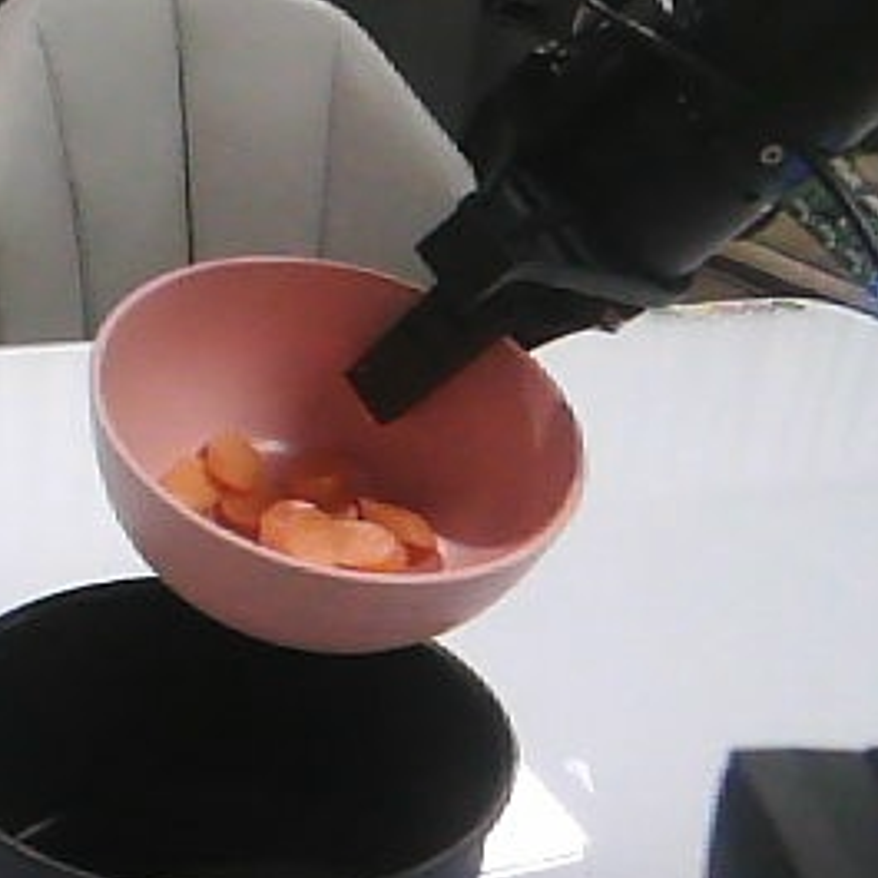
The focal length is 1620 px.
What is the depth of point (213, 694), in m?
0.55
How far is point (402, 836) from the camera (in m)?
0.52
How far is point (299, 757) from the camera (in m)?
0.54
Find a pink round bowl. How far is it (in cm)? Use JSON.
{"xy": [246, 342], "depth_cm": 47.4}
